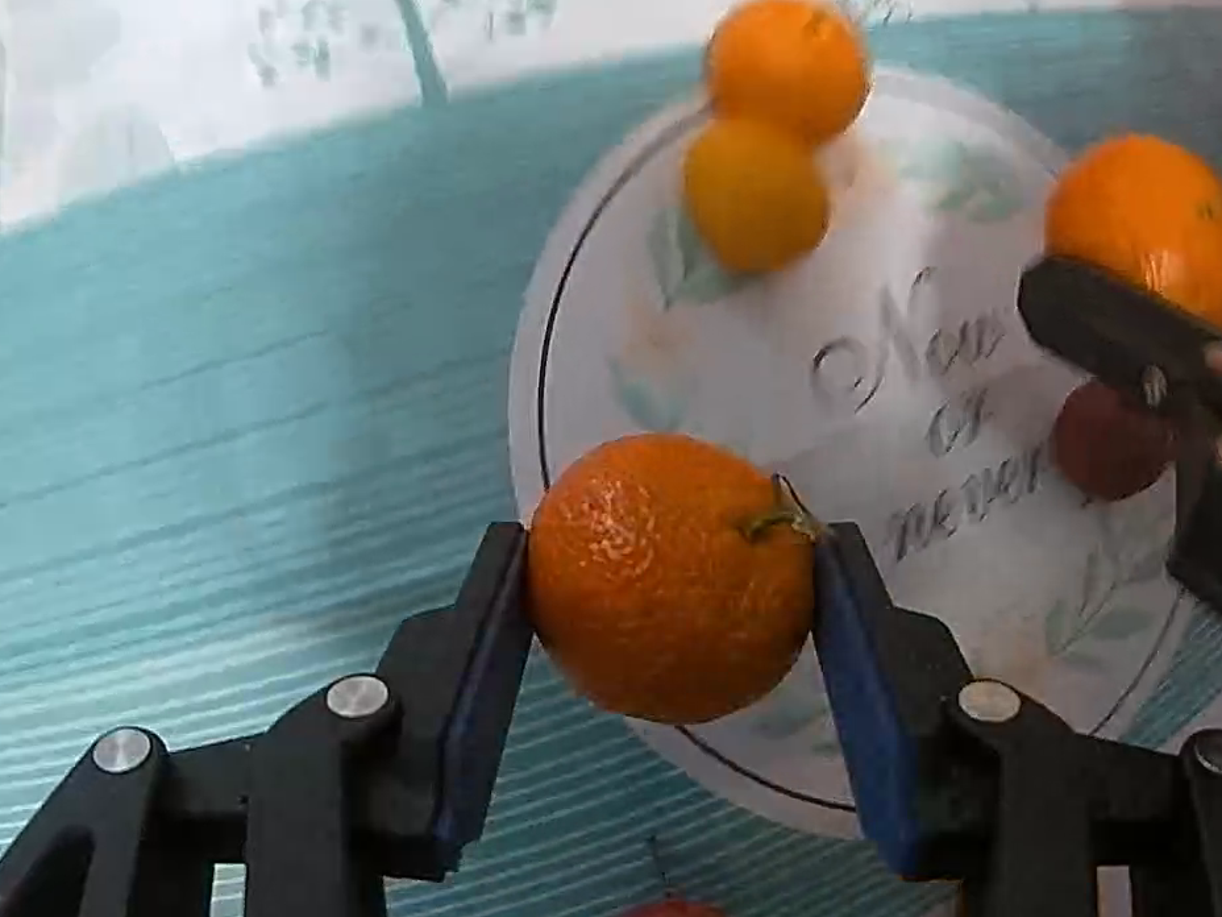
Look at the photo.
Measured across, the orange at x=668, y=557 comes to 3.9 cm.
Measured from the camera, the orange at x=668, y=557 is 10.2 cm away.
